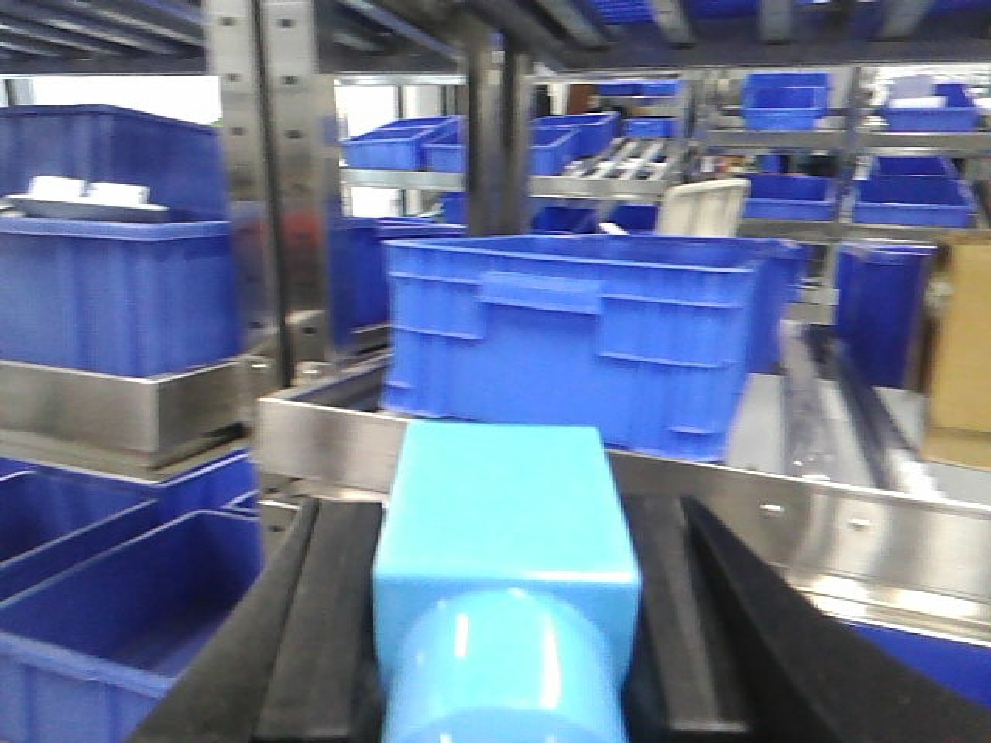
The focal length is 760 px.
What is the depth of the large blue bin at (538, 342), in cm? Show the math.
Real size ≈ 31.8 cm
Endpoints: (394, 337), (748, 350)
Size in pixels = √((748 − 394)² + (350 − 337)²) = 354 px
Depth = focal length × real size / size in pixels = 760 × 31.8 / 354 = 68.3 cm
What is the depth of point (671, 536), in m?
0.10
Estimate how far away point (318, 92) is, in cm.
73.6
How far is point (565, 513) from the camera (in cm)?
9.7
